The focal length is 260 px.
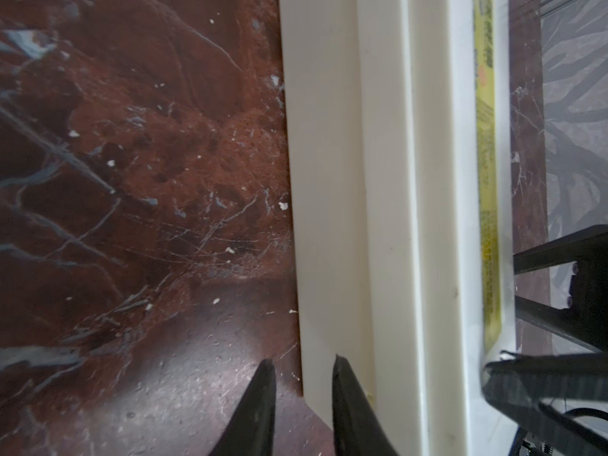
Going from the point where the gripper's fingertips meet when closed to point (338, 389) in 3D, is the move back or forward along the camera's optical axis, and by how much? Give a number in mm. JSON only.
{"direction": "back", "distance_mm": 17}

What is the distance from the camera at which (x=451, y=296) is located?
86 millimetres

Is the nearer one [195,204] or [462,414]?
[462,414]

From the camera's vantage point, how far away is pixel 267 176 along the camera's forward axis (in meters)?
0.15

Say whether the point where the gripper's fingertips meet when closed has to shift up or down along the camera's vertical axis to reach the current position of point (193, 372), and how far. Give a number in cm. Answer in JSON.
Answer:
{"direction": "down", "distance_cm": 1.8}

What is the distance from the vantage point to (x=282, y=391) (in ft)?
0.52

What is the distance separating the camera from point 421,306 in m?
0.09

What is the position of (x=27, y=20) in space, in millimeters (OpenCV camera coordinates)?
(-105, -74, 97)

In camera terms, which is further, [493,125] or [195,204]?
[195,204]

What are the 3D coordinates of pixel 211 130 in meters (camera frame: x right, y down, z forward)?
(-0.049, -0.049, 0.136)

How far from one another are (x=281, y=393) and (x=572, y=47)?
0.84 metres

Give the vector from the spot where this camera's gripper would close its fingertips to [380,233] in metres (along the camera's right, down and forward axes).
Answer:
(0.030, -0.048, 0.006)

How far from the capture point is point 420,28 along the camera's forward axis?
0.290 ft

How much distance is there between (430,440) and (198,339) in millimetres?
109

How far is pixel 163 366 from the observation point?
0.12m

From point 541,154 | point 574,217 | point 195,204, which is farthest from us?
point 574,217

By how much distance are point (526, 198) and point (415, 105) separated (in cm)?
49.7

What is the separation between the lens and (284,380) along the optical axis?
0.519 feet

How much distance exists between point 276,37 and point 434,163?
132 millimetres

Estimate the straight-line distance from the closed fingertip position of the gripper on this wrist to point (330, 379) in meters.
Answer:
0.05

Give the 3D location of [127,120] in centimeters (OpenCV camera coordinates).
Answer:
(-7.9, -4.5, 11.5)

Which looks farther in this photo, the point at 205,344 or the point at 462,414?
the point at 205,344

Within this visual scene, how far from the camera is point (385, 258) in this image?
10.0 centimetres

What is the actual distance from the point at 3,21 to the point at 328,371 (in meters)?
0.20

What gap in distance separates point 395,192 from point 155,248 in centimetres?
10.9

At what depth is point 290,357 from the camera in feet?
0.53

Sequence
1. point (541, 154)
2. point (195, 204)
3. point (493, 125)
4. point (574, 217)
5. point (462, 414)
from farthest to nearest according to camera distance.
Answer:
point (574, 217) > point (541, 154) > point (195, 204) > point (493, 125) > point (462, 414)
